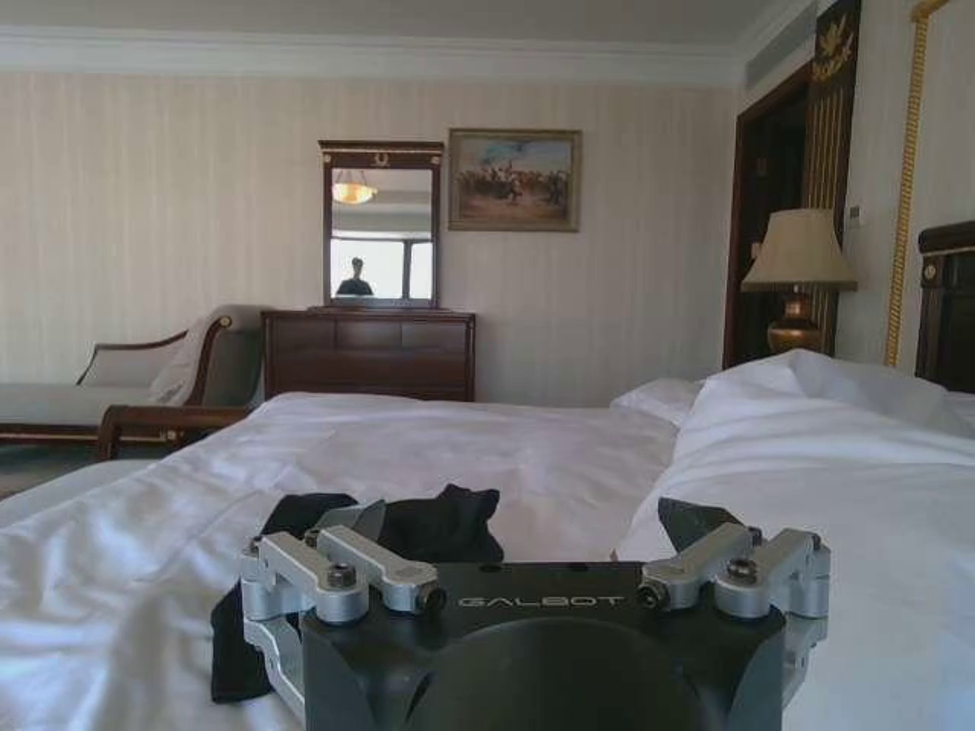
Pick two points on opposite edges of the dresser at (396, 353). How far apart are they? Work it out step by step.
Actual span ≈ 110.5 cm
Opposite edges: (265, 351), (472, 355)
Apparent span = √((472 − 265)² + (355 − 351)²) = 207 px
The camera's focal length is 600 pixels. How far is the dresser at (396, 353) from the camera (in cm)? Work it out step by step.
Depth = focal length × actual span / apparent span = 600 × 110.5 / 207 = 320.3 cm
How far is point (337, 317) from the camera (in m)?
3.179
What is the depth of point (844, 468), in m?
0.308
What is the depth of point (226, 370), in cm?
312.7
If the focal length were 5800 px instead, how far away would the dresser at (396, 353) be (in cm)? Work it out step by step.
Depth = focal length × actual span / apparent span = 5800 × 110.5 / 207 = 3096.1 cm
